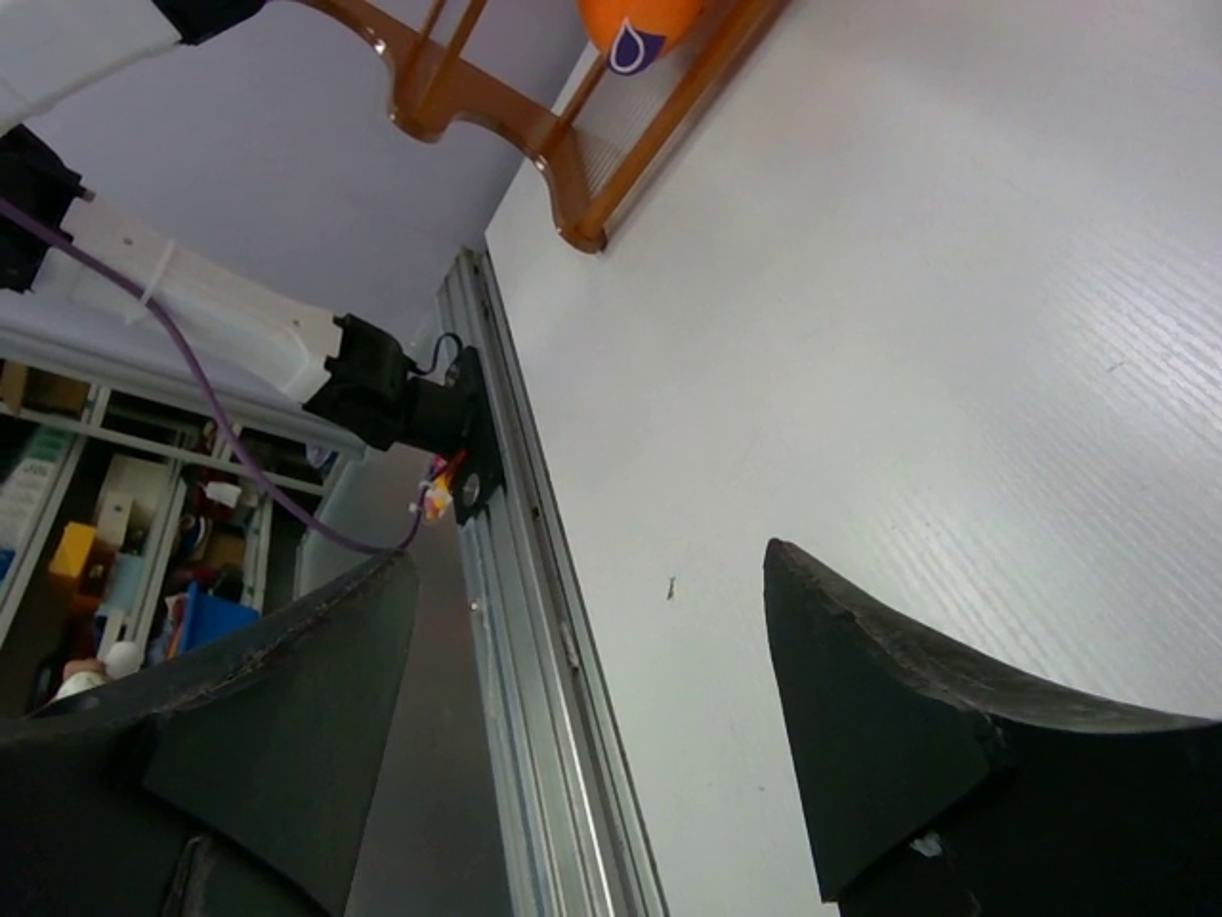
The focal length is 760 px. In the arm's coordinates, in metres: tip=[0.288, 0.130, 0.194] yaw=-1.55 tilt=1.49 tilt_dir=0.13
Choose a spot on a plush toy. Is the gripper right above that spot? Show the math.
Plush toy: pixel (634, 33)
Going straight down, the gripper lands at: (1028, 699)
Error right in the picture ~ -0.075 m
Error up in the picture ~ 0.404 m
Picture right, in the arm's axes = (cos(yaw), sin(yaw)) = (cos(-1.55), sin(-1.55)) = (0.021, -1.000)
Picture up, in the arm's axes = (-sin(yaw), cos(yaw)) = (1.000, 0.021)
Move = error right * picture right + error up * picture up = -0.075 * (0.021, -1.000) + 0.404 * (1.000, 0.021) = (0.402, 0.083) m
Goal = tip + move = (0.288, 0.130) + (0.402, 0.083) = (0.690, 0.213) m
Length of the move = sqrt(0.402**2 + 0.083**2) = 0.410 m
Lined up (within 0.02 m)? 0.410 >= 0.02, so no
